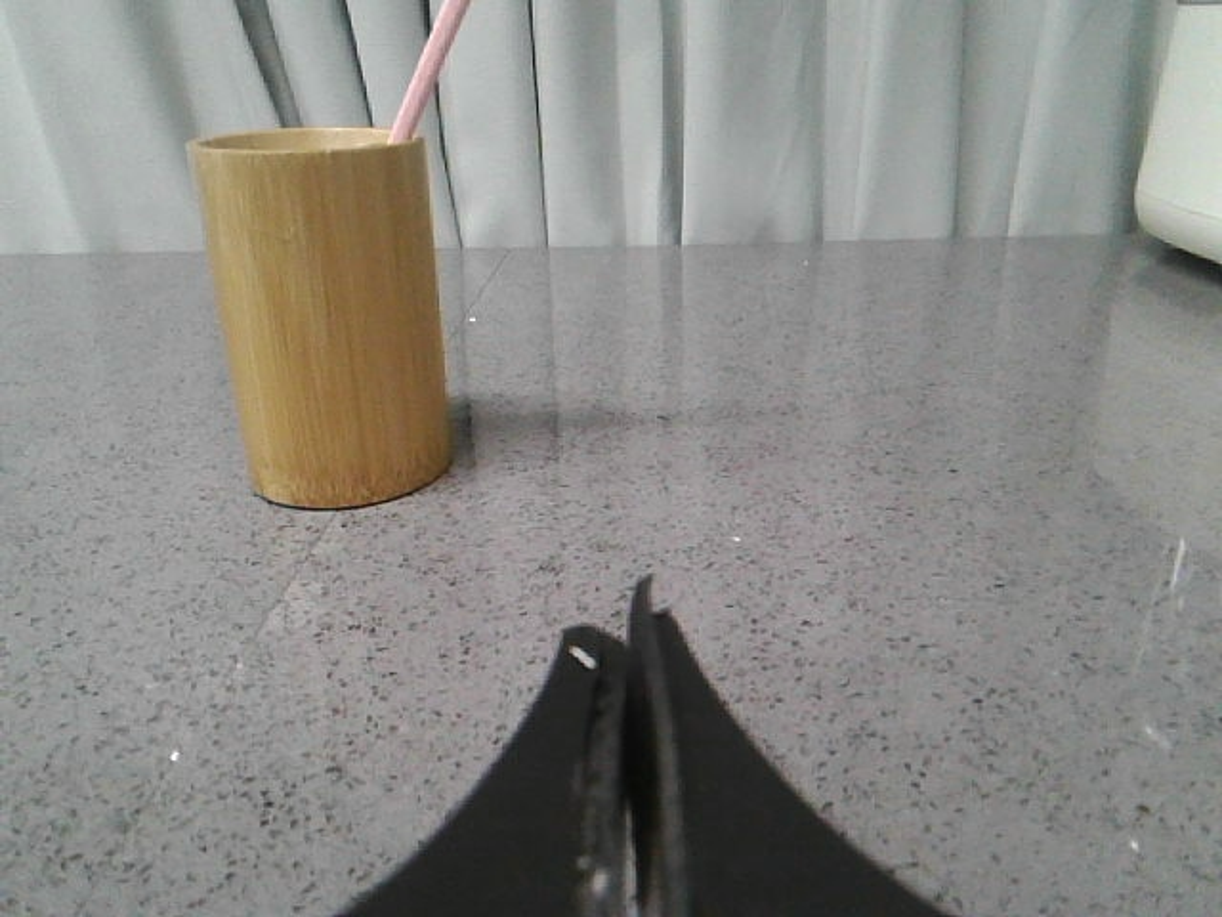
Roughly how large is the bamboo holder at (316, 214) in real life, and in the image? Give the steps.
Actual span ≈ 15.1 cm
Edge pixels: (304, 128), (346, 504)
Span in the image = sqrt((346 - 304)^2 + (504 - 128)^2) = 378 px
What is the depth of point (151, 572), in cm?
32.1
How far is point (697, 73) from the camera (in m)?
0.71
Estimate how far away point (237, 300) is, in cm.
33.0
